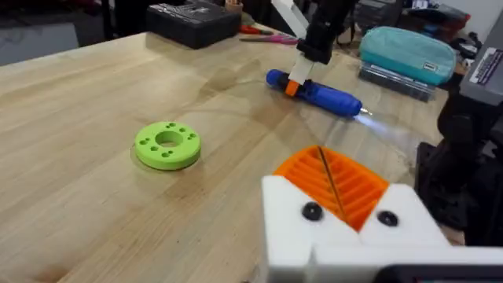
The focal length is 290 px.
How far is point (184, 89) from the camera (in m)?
0.557
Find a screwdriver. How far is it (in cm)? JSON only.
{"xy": [324, 97], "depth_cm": 58.0}
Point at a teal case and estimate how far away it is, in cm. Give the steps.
Location: (409, 53)
Edge pixels: (401, 73), (416, 32)
Size in pixels = √((416 − 401)² + (73 − 32)²) = 44 px
Actual size ≈ 11.5 cm
Distance = focal length × actual size ÷ size in pixels = 290 × 11.5 ÷ 44 = 75.8 cm
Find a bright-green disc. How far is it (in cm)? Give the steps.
Location: (167, 141)
Edge pixels: (135, 145), (200, 145)
Size in pixels = 200 − 135 = 65 px
Actual size ≈ 8.5 cm
Distance = focal length × actual size ÷ size in pixels = 290 × 8.5 ÷ 65 = 37.9 cm
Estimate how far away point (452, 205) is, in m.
0.402
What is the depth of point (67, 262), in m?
0.265
